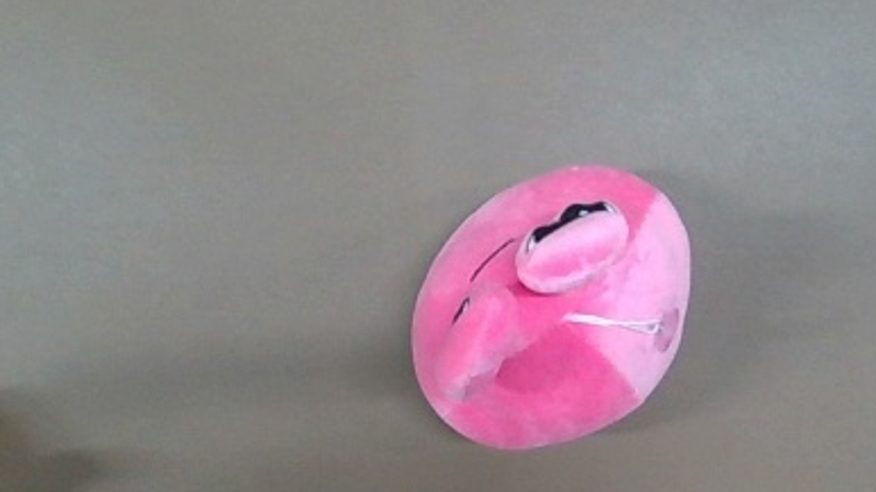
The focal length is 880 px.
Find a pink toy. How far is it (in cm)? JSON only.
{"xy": [552, 302], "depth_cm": 44.9}
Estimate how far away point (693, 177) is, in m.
0.598
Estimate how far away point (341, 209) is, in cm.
61.4
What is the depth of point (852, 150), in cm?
58.9
